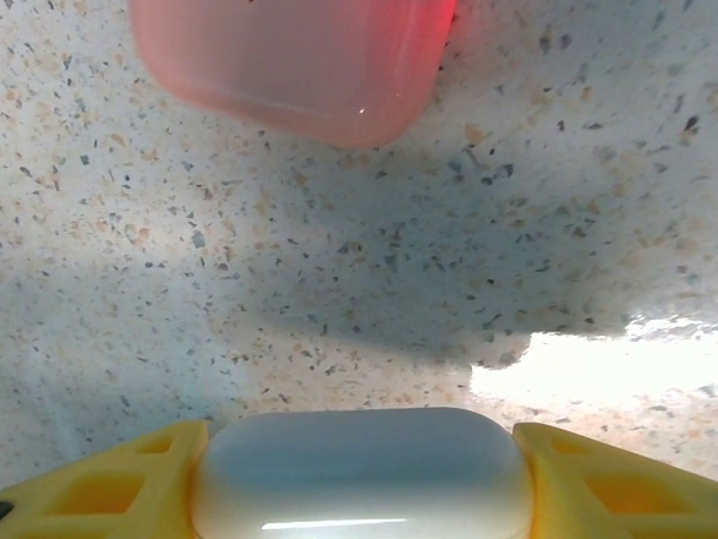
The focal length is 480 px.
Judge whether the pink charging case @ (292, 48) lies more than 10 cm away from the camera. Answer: No
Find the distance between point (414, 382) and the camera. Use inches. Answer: Approx. 5.0 in
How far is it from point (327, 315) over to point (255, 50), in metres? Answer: Approx. 0.068 m
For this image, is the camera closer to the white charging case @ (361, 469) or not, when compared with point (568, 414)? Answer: Yes
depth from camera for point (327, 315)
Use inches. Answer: Approx. 5.0 in
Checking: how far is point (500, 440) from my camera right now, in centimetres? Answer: Approx. 7.8 cm
